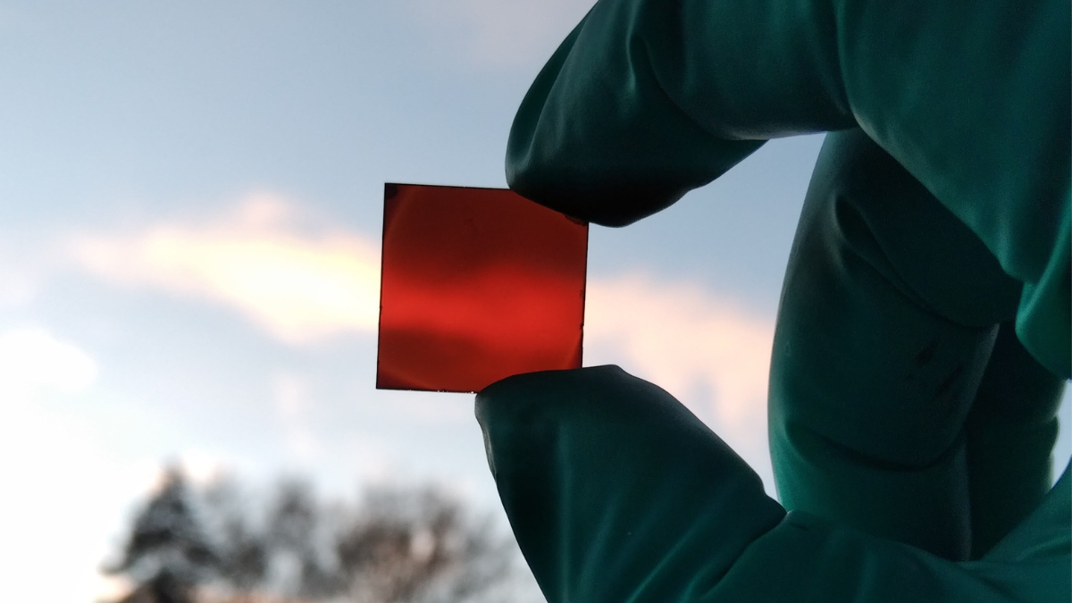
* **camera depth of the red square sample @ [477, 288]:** 17.7 cm
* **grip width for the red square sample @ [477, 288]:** 2.4 cm
